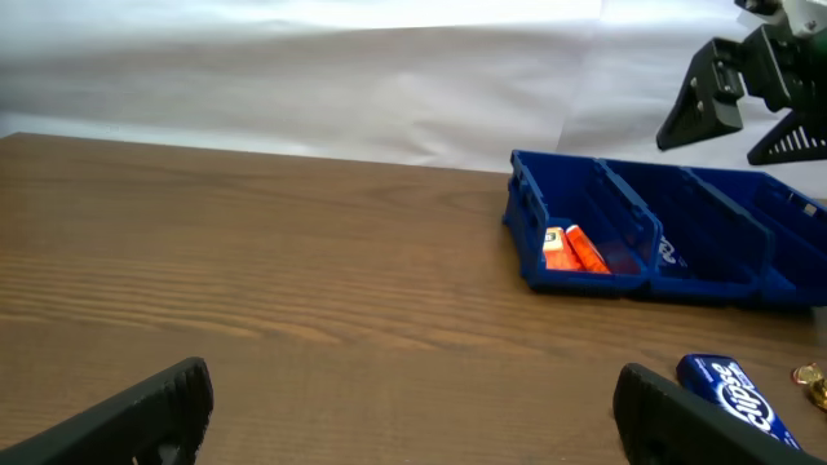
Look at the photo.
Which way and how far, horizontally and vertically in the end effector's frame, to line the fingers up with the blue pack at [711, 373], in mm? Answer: right: 206 mm, down: 144 mm
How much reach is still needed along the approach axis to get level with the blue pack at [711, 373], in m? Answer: 0.159 m
